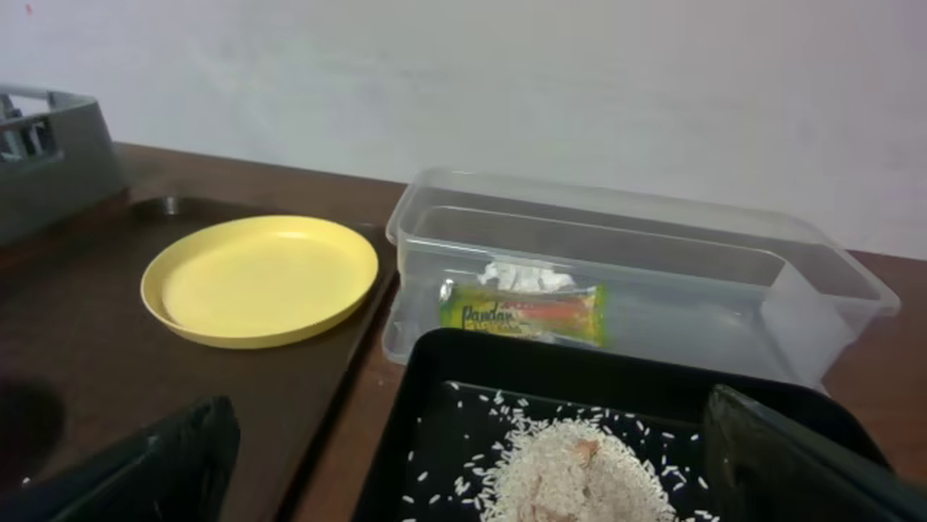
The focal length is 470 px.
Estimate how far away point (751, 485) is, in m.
0.08
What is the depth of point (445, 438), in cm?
28.2
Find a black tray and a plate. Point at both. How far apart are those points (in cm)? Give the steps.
Black tray: at (568, 379), depth ≈ 30.6 cm
Plate: at (265, 277), depth ≈ 40.5 cm
Offset across the image ≈ 24.6 cm
Depth offset = 40.5 - 30.6 = 9.9 cm
Total distance = sqrt(offset across the image^2 + depth offset^2) = sqrt(24.6^2 + 9.9^2) = 26.5 cm
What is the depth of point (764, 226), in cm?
37.6
